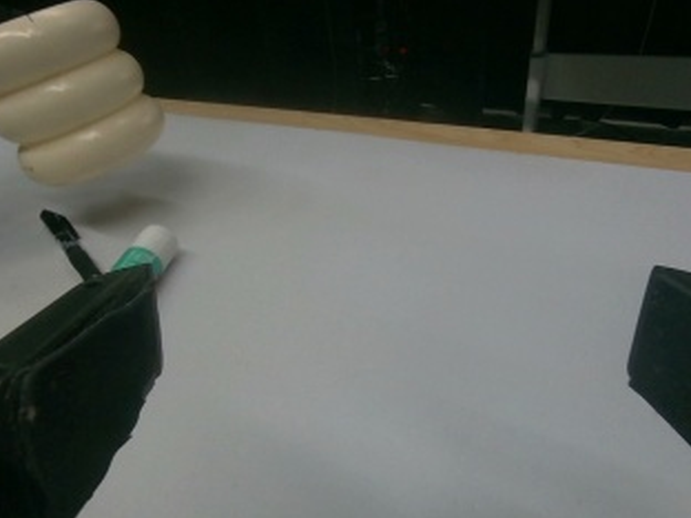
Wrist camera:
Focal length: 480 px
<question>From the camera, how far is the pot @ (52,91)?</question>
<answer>The pot @ (52,91) sits 288 mm from the camera.</answer>
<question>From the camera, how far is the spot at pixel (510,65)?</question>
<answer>The spot at pixel (510,65) sits 1696 mm from the camera.</answer>
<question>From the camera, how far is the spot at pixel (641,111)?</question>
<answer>The spot at pixel (641,111) sits 1762 mm from the camera.</answer>
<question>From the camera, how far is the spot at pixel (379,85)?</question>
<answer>The spot at pixel (379,85) sits 1849 mm from the camera.</answer>
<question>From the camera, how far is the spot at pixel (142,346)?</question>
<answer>The spot at pixel (142,346) sits 79 mm from the camera.</answer>
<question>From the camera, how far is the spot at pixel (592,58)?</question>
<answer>The spot at pixel (592,58) sits 1479 mm from the camera.</answer>
